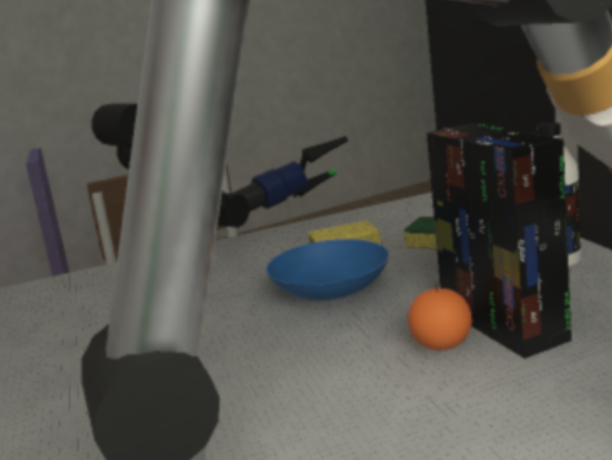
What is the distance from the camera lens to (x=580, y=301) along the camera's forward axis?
2.657ft

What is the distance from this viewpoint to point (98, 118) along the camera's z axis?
3.104 ft

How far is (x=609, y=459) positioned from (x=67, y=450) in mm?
472

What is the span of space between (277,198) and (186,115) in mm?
841

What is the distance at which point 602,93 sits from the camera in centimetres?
47.2

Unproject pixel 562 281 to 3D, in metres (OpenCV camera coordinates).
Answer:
(0.259, 0.051, 0.702)

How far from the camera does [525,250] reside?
67.5 cm

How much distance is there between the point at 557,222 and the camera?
68.2 centimetres

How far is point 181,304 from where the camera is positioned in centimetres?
41.8

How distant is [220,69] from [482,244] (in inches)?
16.47

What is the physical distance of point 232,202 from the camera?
1.185 m

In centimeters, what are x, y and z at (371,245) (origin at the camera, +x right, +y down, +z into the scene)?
(9.1, 2.1, 98.0)

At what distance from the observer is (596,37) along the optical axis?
0.446 metres

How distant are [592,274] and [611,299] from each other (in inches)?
3.04

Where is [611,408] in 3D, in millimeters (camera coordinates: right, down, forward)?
(265, 155, 608)

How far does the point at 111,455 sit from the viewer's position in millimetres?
410
